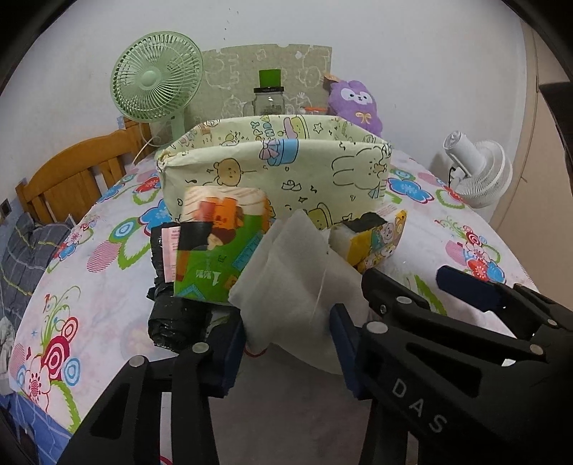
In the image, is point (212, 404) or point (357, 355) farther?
point (212, 404)

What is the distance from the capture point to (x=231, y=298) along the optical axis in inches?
3.89

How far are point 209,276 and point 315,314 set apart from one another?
0.061 metres

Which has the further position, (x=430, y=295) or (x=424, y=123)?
(x=424, y=123)

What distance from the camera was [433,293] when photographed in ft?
0.535

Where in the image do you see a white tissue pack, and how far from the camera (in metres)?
(297, 297), 0.105 metres

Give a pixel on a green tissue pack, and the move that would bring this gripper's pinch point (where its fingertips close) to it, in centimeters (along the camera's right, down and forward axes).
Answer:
(218,250), offset (-4.0, -3.4, -0.9)

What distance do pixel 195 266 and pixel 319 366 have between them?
0.298ft

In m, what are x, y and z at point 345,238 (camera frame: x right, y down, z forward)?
(0.037, -0.008, 0.141)

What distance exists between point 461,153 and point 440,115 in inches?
7.79

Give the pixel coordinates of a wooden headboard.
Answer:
(72, 175)

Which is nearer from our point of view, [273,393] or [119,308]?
[273,393]

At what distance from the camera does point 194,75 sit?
30.9cm

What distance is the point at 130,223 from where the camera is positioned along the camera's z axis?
0.813 feet

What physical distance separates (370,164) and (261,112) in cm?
38.5

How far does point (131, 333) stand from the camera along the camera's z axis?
0.446ft

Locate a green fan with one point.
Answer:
(157, 78)

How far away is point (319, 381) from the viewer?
4.65 inches

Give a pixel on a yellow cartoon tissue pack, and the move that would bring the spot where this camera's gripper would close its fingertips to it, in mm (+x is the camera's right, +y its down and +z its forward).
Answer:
[372,243], offset (61, -39, 20)

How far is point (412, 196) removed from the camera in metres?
0.293

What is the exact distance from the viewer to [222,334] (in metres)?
0.085

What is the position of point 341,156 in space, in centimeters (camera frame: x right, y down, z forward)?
(4.1, -7.3, 15.8)

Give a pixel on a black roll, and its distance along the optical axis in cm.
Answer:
(176, 322), 12.1 cm
